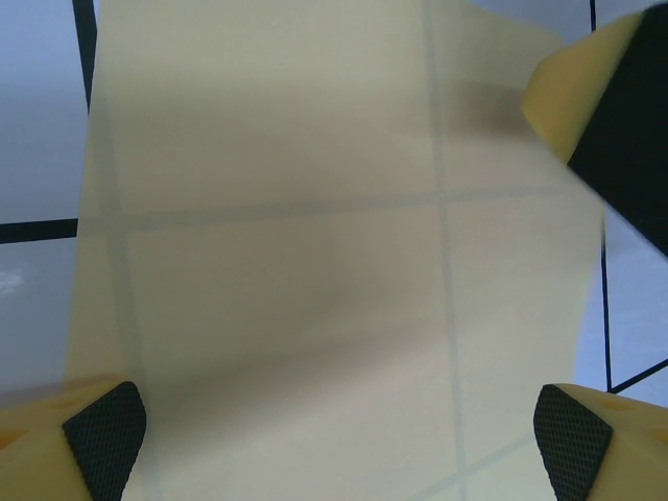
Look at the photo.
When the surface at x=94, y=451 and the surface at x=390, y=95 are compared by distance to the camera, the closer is the surface at x=94, y=451.
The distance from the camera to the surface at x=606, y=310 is 0.193 m.
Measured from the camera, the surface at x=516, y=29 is 0.156 m away.
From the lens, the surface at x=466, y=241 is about 0.146 m away.
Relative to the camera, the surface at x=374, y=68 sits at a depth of 0.125 m.
